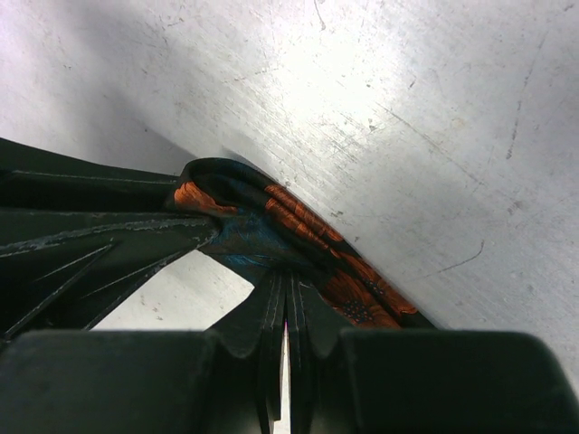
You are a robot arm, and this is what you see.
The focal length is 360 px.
**Is the spot at pixel (466, 142) or is the spot at pixel (185, 231) the farther one from the camera? Return JSON.**
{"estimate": "spot at pixel (185, 231)"}

**So how much further back is the spot at pixel (146, 285) than the spot at pixel (193, 238), then? Report lengths in mm. Return JSON.**
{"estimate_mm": 93}

**Is the separation between the spot at pixel (150, 291) and the camera under 600 millimeters? Return JSON.**
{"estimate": true}

**What depth does the camera see the spot at pixel (49, 296) at? Report lengths in mm. Return JSON.**
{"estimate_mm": 123}

